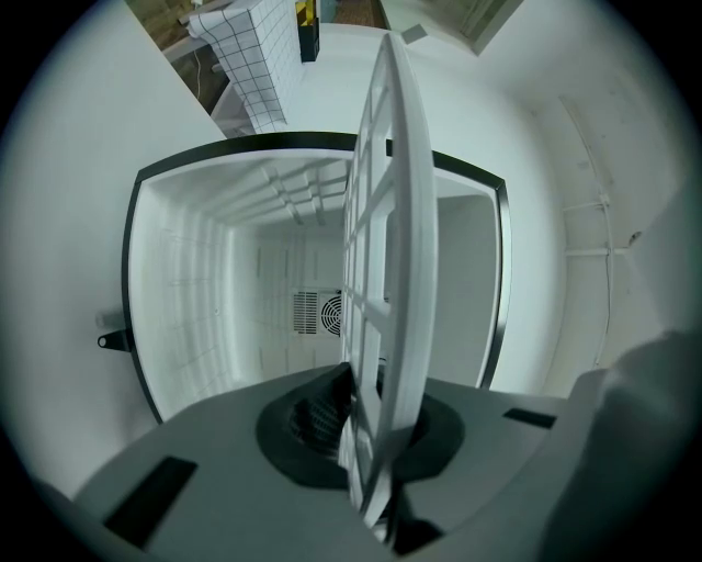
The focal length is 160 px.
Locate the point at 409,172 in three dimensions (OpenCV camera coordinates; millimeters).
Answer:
(17, -32, 42)

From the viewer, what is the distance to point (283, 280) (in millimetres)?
325

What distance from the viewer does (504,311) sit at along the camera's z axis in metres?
0.145

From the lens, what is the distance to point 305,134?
11.5 centimetres

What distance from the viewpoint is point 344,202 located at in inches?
8.06

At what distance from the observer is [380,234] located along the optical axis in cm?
7.7

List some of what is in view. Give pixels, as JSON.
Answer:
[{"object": "shelf", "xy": [395, 273]}]

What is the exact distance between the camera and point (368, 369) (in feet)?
0.260

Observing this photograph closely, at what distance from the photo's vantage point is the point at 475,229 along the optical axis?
16.2 cm

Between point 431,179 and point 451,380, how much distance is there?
0.813 ft

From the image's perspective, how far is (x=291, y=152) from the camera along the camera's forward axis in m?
0.115

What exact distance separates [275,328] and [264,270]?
12.5cm

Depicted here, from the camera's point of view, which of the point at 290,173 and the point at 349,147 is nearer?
the point at 349,147

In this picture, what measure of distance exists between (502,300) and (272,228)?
15.47 inches

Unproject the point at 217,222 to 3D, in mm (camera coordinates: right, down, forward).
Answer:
(-254, -113, 253)

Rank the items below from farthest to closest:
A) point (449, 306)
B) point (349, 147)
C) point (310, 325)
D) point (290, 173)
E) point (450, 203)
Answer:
point (310, 325) → point (449, 306) → point (450, 203) → point (290, 173) → point (349, 147)

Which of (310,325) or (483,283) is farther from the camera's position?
(310,325)

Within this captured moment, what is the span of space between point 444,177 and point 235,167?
0.201 metres
